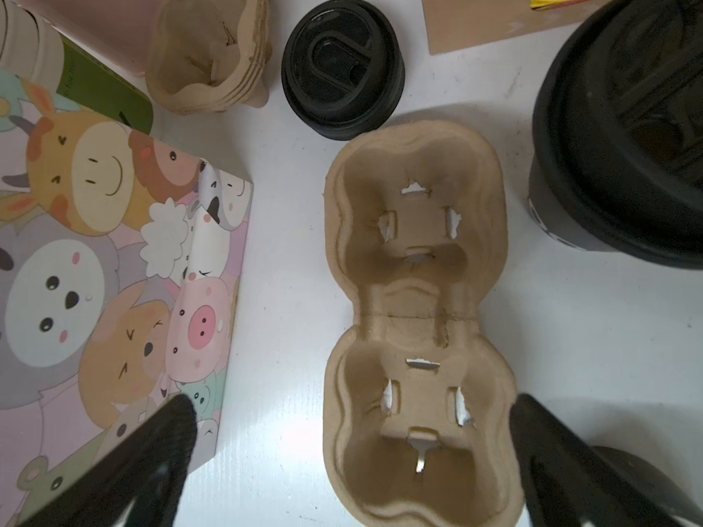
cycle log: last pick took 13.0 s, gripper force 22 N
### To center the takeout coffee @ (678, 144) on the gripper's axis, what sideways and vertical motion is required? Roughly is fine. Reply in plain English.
Correction is 97 mm to the right and 64 mm up.

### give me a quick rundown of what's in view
A brown molded pulp two-cup carrier sits empty on a white surface, with black-lidded cups around it and a stack of similar pulp carriers at the top left. On the left is a bag or box printed with cartoon animals, including a pig and a sheep-like face. Two dark blurry gripper fingers show at the bottom.

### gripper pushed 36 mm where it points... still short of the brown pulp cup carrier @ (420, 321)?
yes

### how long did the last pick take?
13.0 s

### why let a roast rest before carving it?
Resting lets the juices settle so less runs out when you cut it.

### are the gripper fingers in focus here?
No, they're dark and blurry compared with the objects on the table.

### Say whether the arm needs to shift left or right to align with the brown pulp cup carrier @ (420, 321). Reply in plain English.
Should be right.

